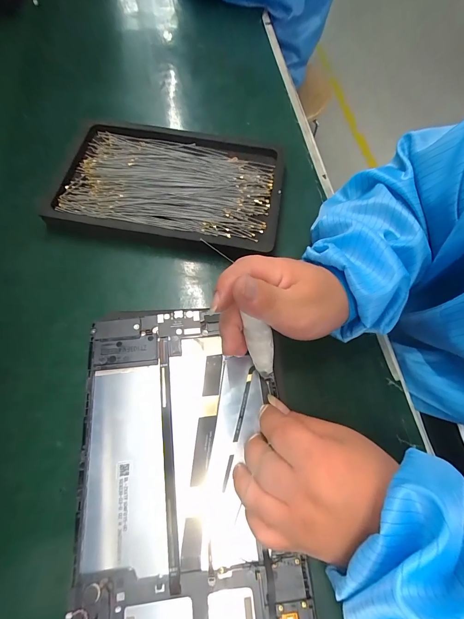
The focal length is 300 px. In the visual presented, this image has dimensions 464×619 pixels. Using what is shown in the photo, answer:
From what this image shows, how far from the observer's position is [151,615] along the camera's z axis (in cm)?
18.4

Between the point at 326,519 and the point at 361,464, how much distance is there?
3.6cm

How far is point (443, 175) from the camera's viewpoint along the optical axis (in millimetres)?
228

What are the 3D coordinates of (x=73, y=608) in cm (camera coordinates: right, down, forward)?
(-9.7, 18.2, 18.2)

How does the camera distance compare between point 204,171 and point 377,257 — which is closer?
point 377,257

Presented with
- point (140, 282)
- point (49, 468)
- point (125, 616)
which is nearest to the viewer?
point (125, 616)

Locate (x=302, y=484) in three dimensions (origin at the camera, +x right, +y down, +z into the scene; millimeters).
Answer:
(41, 102, 174)

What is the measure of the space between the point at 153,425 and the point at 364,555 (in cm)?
15.1

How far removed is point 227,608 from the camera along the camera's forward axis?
186 millimetres

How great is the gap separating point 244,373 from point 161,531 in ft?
0.40

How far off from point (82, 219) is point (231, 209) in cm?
15.5

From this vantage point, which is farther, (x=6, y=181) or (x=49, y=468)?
(x=6, y=181)

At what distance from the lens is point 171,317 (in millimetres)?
260

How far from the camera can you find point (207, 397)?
23.6 cm

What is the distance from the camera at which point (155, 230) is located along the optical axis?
305 millimetres

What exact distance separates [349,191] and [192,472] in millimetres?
286

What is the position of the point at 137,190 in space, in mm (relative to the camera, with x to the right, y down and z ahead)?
(-102, -129, 324)

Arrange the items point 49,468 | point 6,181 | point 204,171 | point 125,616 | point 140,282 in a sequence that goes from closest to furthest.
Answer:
point 125,616 → point 49,468 → point 140,282 → point 204,171 → point 6,181

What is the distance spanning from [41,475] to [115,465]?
0.07 m

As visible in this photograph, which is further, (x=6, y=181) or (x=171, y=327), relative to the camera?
(x=6, y=181)

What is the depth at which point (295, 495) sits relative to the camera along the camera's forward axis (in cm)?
17.4

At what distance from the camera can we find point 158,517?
0.661 ft

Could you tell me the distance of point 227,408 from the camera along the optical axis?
0.23m
